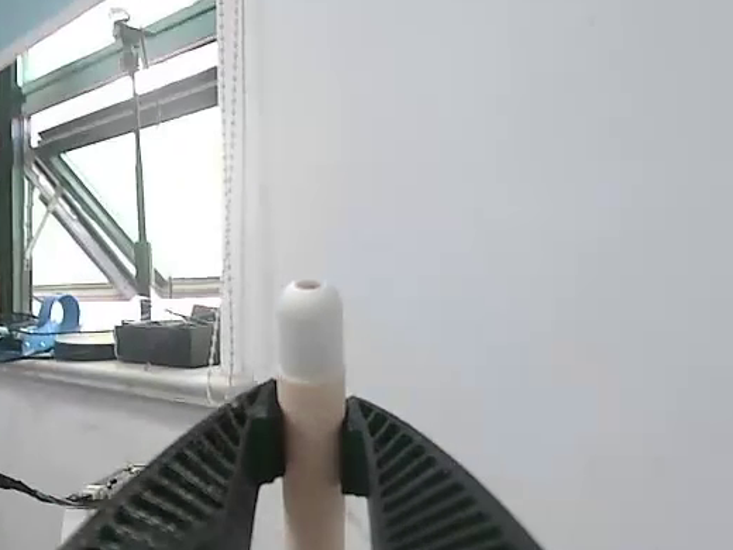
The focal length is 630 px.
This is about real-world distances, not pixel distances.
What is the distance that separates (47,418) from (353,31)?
0.822 meters

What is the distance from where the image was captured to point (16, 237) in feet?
4.240

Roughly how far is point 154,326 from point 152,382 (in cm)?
8.1

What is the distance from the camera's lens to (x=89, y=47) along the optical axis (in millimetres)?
1119

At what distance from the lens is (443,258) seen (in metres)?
0.567

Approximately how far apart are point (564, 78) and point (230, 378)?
454 mm

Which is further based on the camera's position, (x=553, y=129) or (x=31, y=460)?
(x=31, y=460)

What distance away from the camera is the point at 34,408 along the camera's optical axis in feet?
3.565

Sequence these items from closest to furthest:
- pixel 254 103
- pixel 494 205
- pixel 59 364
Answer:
pixel 494 205
pixel 254 103
pixel 59 364

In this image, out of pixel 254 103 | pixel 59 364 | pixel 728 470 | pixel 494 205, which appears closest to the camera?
pixel 728 470

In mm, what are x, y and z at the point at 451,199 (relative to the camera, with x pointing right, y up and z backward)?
(75, 67, -562)

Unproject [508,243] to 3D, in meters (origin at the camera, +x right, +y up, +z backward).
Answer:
(0.117, 0.026, -0.527)

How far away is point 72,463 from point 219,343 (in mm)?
400

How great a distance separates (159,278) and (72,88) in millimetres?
426

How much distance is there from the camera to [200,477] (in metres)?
0.098

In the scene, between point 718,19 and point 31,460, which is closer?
point 718,19

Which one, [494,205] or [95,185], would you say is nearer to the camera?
[494,205]

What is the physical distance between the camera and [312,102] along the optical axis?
2.199ft

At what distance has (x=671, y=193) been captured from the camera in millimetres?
452

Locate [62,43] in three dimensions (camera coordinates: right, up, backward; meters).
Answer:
(-0.564, 0.430, -1.175)

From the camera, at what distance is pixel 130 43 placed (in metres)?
0.978

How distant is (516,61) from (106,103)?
0.836 meters

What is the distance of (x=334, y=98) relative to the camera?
65.0cm
